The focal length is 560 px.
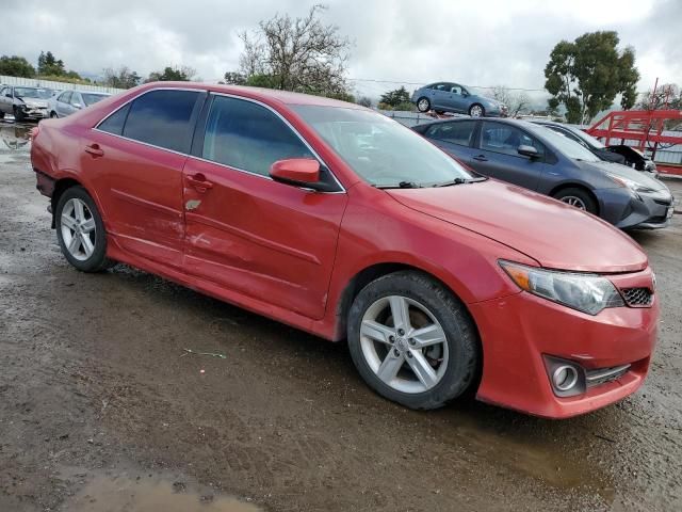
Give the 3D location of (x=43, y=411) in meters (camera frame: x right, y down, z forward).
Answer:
(-1.43, 0.75, 2.72)

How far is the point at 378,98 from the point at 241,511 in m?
41.8

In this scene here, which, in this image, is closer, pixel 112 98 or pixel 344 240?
pixel 344 240

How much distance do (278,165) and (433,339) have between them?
1263 mm

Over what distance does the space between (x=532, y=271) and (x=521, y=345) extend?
34 centimetres

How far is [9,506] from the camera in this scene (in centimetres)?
210

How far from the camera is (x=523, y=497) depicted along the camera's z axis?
2.38m

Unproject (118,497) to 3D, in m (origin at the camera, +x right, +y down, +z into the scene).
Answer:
(-0.86, 0.94, 2.20)

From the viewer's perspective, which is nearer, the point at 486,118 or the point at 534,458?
the point at 534,458

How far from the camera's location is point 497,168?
7.81 metres

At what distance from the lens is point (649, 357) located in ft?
9.65

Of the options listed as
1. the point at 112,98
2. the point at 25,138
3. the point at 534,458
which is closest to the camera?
the point at 534,458

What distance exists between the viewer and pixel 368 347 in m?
3.07

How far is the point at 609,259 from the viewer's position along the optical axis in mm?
2812

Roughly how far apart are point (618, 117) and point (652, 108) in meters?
1.10

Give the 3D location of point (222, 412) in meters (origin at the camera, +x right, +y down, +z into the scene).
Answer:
(-0.59, 0.78, 2.82)

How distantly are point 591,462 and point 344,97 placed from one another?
24.2 metres

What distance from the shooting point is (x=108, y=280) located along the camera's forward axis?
4625 mm

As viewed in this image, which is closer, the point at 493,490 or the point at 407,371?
the point at 493,490

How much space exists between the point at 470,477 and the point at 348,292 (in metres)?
1.13

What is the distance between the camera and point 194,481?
2314 millimetres

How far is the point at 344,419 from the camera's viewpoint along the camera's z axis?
285 centimetres

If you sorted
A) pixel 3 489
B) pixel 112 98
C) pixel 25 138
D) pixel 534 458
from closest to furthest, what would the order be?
pixel 3 489 → pixel 534 458 → pixel 112 98 → pixel 25 138
